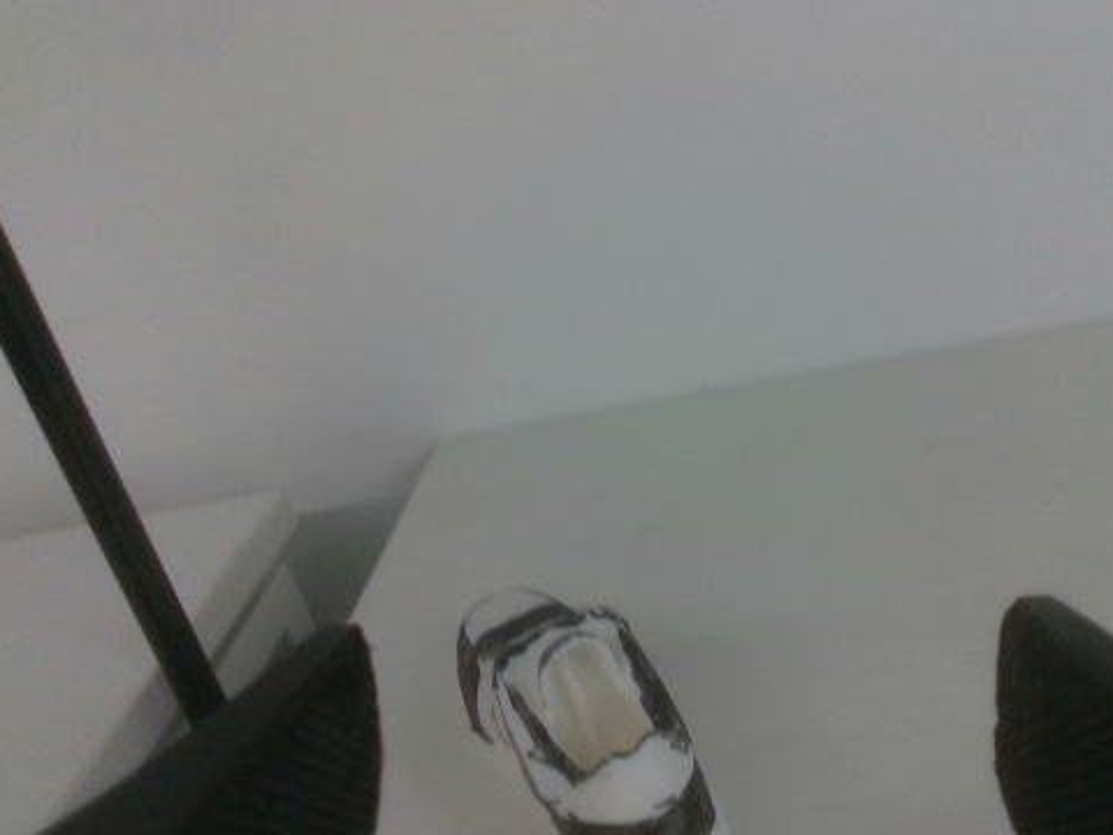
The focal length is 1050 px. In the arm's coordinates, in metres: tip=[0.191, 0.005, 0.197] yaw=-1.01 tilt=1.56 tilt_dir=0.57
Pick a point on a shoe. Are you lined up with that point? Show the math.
Shoe: at (580, 731)
Going straight down, the gripper lands: below the picture
Error right in the picture ≈ -0.051 m
Error up in the picture ≈ 0.144 m
Picture right, in the arm's axes = (cos(yaw), sin(yaw)) = (cos(-1.01), sin(-1.01)) = (0.532, -0.847)
Picture up, in the arm's axes = (-sin(yaw), cos(yaw)) = (0.847, 0.532)
Move = error right × picture right + error up × picture up = -0.051 × (0.532, -0.847) + 0.144 × (0.847, 0.532) = (0.095, 0.120) m
New position = tip + move = (0.191, 0.005) + (0.095, 0.120) = (0.286, 0.125) m
Length of the move = √(0.095² + 0.120²) = 0.153 m
Lined up (within 0.02 m)? 0.153 ≥ 0.02, so no
